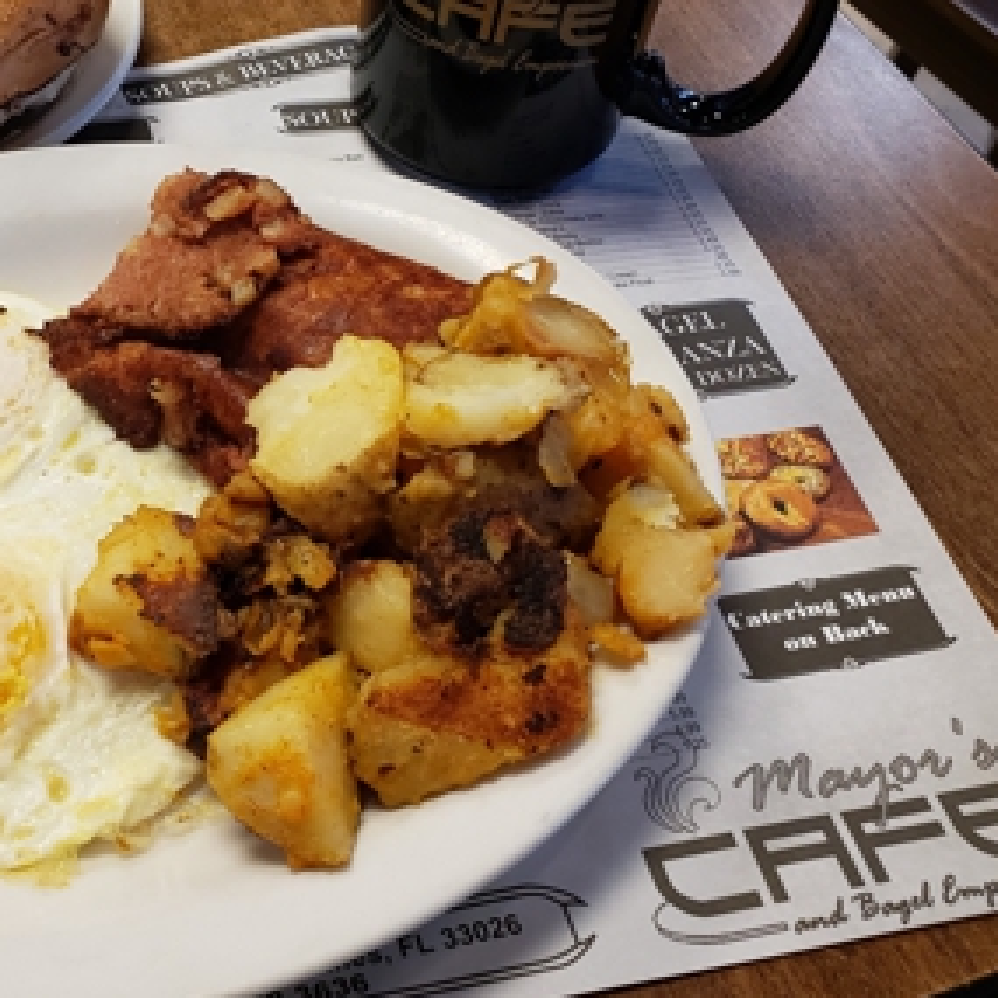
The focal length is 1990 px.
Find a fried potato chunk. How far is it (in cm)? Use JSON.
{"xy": [467, 716], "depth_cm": 39.9}
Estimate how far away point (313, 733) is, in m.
0.40
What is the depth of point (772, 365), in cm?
52.6
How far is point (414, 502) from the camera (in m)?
0.42
